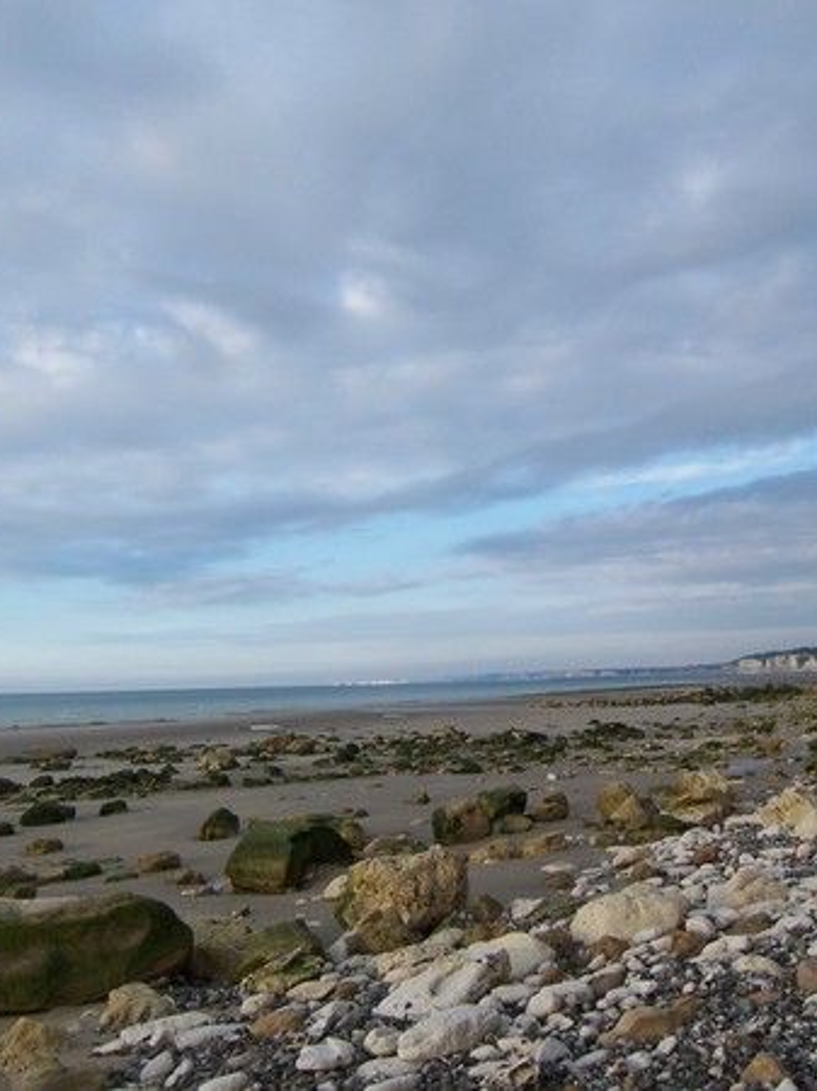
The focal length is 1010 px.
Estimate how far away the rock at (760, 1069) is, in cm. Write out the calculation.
Edges: (739, 1075), (787, 1075)
Real size ≈ 17.3 cm
Size in the image = 787 − 739 = 48 px
Depth = focal length × real size / size in the image = 1010 × 17.3 / 48 = 364.0 cm
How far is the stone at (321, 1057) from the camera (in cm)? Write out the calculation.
Edges: (295, 1066), (354, 1047)
Real size ≈ 27.0 cm
Size in the image = √((354 − 295)² + (1066 − 1047)²) = 62 px
Depth = focal length × real size / size in the image = 1010 × 27.0 / 62 = 439.8 cm
